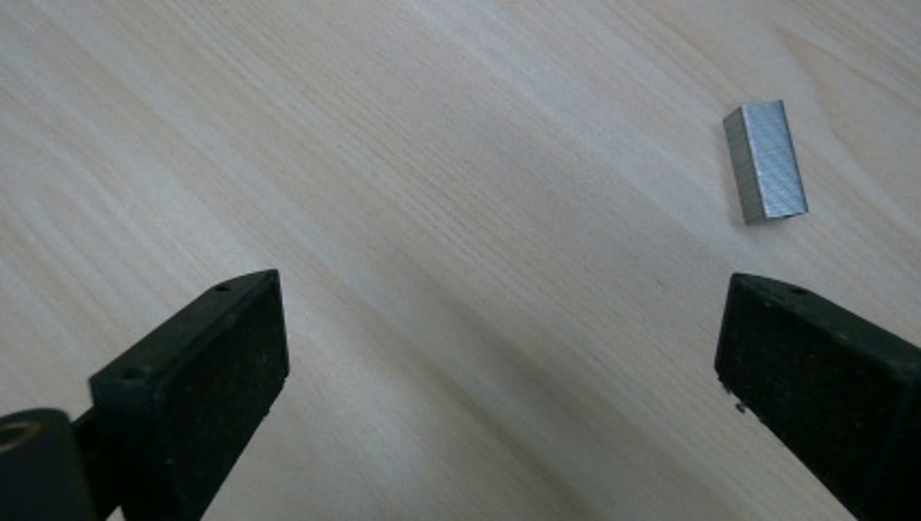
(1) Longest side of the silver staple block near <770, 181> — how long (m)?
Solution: Tip to tip, the silver staple block near <770, 181> measures about 0.033 m.
